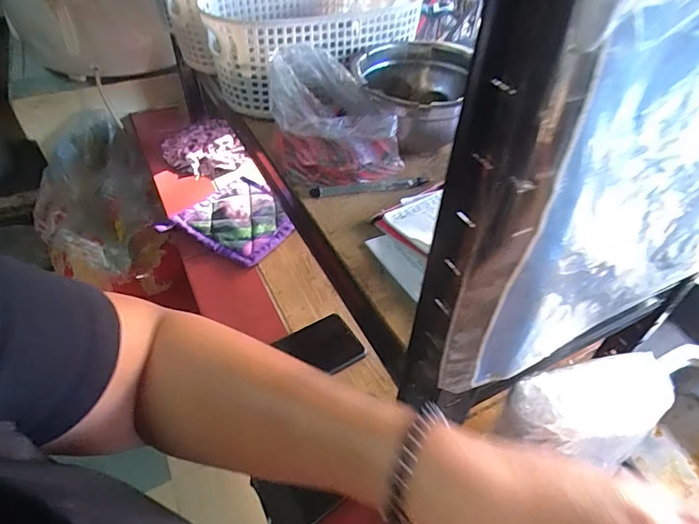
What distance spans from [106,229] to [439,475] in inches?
44.18

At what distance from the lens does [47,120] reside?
1018 millimetres

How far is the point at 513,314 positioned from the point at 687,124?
121mm

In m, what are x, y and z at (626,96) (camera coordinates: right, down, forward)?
(0.103, -0.062, 0.168)

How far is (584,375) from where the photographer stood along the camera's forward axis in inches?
12.94

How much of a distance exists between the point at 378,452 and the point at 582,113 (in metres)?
0.156

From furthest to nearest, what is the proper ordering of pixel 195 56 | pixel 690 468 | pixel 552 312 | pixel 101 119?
pixel 101 119 > pixel 195 56 > pixel 690 468 > pixel 552 312

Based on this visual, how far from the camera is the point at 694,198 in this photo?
0.271 meters

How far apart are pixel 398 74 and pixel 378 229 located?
0.266 m

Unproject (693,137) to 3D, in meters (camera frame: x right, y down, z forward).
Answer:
(0.170, -0.062, 0.224)

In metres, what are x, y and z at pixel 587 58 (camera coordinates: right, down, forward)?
(0.076, -0.065, 0.144)

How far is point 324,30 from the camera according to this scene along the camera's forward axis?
1.665 ft

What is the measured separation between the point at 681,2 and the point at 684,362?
21.19 inches

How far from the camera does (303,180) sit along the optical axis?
1.563 ft

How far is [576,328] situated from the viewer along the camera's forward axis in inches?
11.75

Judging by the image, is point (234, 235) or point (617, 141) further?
point (234, 235)

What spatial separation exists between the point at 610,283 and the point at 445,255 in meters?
0.121

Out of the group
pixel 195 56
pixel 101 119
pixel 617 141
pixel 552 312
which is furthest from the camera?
pixel 101 119

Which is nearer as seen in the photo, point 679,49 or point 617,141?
point 679,49

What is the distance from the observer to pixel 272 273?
2.278 ft

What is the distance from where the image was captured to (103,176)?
1069mm

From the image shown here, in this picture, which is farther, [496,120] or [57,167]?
[57,167]

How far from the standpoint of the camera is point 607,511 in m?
0.171
